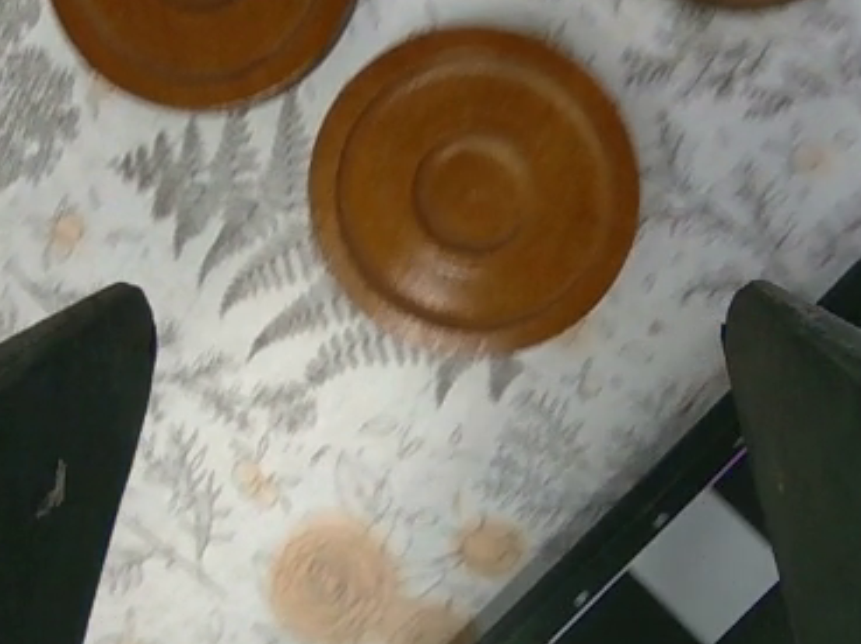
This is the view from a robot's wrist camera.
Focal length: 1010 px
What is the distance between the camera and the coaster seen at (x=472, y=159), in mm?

337 millimetres, roughly.

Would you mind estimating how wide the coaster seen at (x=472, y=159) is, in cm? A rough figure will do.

About 11 centimetres, judging by the image.

